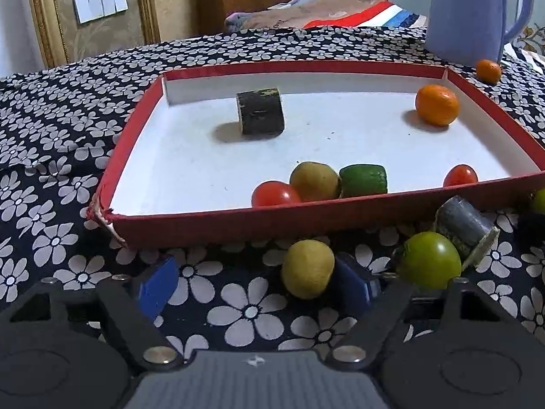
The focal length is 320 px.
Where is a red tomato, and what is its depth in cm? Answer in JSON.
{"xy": [271, 192], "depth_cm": 17.4}
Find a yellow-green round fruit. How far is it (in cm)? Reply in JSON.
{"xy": [309, 260], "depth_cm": 14.0}
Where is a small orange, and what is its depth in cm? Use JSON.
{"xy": [436, 102], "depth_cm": 25.3}
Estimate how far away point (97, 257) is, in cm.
17.2
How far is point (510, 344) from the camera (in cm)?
4.8
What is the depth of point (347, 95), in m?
0.313
